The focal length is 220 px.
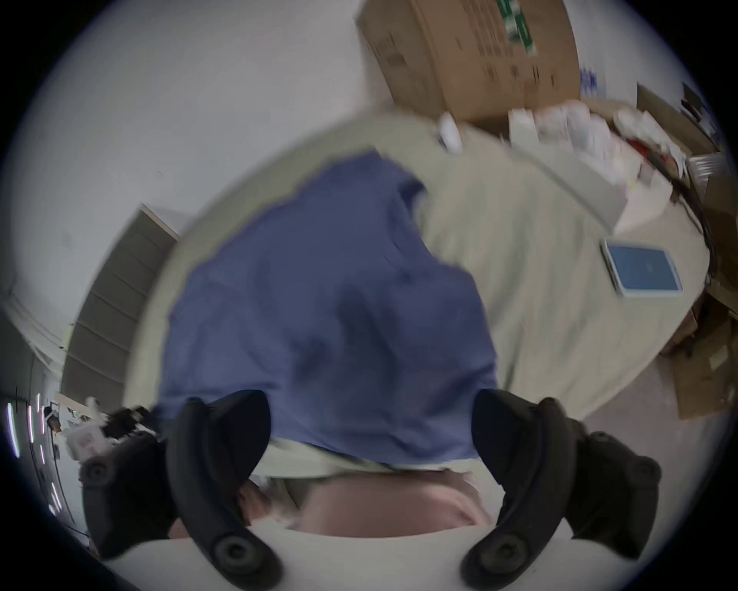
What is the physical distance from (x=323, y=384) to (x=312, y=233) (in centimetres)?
24.5

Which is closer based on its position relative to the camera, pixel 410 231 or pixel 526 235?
pixel 526 235

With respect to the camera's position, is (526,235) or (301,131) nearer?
(526,235)

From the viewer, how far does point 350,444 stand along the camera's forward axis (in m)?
0.158

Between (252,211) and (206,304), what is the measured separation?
11.55 inches

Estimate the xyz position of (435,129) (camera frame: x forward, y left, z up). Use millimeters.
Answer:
(425, -166, 415)

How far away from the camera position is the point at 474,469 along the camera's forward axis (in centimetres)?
12.9

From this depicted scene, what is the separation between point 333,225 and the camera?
13.27 inches

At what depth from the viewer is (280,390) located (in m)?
0.217

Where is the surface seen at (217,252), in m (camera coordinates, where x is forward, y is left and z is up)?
(0.472, 0.394, 0.112)

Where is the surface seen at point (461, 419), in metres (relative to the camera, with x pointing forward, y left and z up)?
(0.142, -0.071, -0.096)

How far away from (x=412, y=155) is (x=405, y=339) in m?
0.377

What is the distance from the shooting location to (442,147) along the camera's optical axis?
1.187 feet

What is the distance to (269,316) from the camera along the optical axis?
0.286 m

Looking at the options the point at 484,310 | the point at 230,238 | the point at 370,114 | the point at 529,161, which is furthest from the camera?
the point at 370,114

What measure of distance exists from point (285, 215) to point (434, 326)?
378 mm

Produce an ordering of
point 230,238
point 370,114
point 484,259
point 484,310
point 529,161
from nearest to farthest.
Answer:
point 484,310 → point 484,259 → point 529,161 → point 230,238 → point 370,114

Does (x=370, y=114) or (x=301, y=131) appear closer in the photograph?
(x=370, y=114)

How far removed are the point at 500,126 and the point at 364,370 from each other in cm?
59.5

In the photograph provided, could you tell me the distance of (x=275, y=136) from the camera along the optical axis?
2.662 feet

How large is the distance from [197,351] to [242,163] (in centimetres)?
101.9

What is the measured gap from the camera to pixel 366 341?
212 millimetres

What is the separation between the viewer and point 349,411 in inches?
6.95
